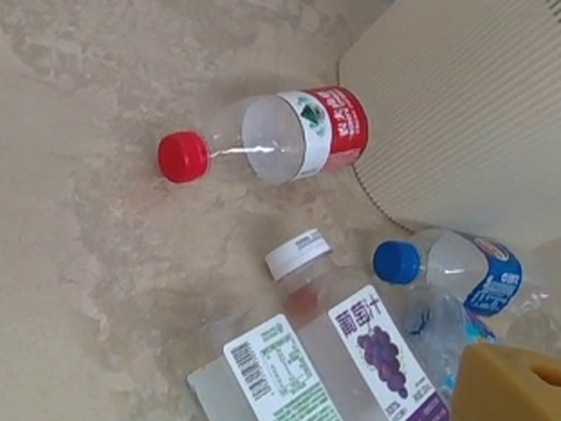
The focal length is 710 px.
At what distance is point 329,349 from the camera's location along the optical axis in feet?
1.40

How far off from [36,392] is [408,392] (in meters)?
0.22

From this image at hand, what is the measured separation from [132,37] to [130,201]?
0.461 feet

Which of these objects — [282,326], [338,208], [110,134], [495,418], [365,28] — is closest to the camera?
[495,418]

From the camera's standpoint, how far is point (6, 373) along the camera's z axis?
33.4cm

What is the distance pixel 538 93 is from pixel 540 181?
0.07 m

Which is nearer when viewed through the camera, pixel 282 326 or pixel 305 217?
pixel 282 326

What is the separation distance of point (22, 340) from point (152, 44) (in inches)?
9.91

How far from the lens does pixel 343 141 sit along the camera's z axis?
1.641ft

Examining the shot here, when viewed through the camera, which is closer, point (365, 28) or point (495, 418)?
point (495, 418)

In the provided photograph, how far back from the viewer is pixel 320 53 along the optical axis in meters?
0.66

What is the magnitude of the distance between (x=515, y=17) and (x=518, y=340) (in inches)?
11.06

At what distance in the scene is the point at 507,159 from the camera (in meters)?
0.52

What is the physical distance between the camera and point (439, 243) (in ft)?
1.81

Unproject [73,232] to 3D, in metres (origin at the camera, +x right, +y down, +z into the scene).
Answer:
(-0.118, 0.013, 0.393)

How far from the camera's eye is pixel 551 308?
696 millimetres

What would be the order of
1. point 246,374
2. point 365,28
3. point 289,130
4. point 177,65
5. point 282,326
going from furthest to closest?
point 365,28, point 177,65, point 289,130, point 282,326, point 246,374

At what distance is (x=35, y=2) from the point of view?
1.485 feet

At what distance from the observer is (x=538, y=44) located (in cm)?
47.8

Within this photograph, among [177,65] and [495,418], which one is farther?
[177,65]

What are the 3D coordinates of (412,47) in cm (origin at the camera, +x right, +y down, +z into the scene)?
(10.5, -13.1, 57.3)

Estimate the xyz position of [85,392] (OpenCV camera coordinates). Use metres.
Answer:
(-0.098, 0.091, 0.357)

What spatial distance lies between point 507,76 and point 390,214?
152mm
